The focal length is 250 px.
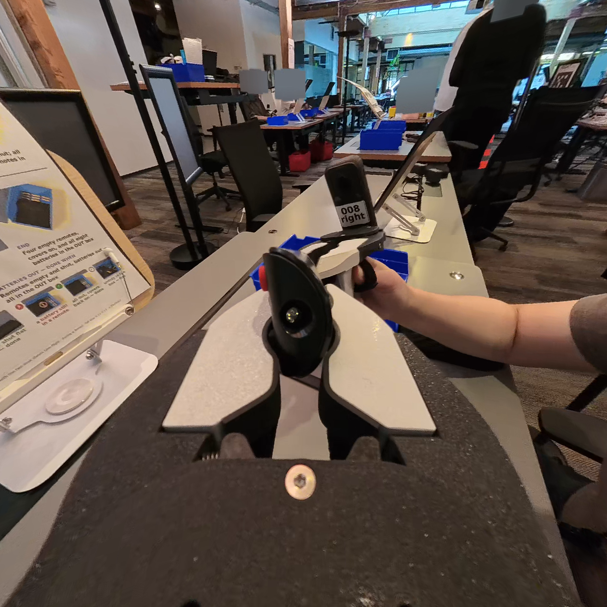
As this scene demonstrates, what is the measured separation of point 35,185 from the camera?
0.999 feet

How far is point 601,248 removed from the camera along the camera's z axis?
2.183 metres

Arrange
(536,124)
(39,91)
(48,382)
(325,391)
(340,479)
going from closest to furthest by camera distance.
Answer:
(340,479), (325,391), (48,382), (39,91), (536,124)

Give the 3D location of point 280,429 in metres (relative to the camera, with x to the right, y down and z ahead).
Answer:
(-0.034, 0.184, 0.371)

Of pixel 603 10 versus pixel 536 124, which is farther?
pixel 603 10

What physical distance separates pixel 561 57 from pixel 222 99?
605.8 cm

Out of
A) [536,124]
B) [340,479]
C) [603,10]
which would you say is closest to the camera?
[340,479]

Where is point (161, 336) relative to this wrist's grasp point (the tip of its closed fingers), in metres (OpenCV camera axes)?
(-0.290, 0.076, 0.376)

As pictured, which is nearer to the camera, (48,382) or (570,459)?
(48,382)

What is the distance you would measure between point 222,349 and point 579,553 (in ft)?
1.627

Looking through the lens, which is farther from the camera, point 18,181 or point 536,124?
point 536,124

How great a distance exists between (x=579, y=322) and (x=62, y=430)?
0.725 m

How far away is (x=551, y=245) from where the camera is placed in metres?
2.237

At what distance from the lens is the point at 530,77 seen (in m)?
1.414

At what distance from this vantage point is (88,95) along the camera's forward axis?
3692 millimetres

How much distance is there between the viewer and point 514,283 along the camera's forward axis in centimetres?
182.2

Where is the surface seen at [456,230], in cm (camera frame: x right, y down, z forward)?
(57.6, -27.3, 95.8)

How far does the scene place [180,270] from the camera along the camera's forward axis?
2081 mm

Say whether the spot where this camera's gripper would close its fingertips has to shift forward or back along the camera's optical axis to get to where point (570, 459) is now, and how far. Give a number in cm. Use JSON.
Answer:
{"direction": "forward", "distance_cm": 81.9}

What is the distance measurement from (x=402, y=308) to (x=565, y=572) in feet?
1.003

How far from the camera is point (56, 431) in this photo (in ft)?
1.218

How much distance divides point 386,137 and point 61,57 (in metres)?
2.557

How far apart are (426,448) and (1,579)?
464mm

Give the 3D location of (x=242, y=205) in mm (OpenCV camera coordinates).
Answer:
(-763, -1224, 3195)

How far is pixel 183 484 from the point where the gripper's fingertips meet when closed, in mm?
107

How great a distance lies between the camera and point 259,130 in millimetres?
1495

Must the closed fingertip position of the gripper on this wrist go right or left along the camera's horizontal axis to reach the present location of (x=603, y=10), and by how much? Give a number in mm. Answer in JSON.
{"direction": "right", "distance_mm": 4690}
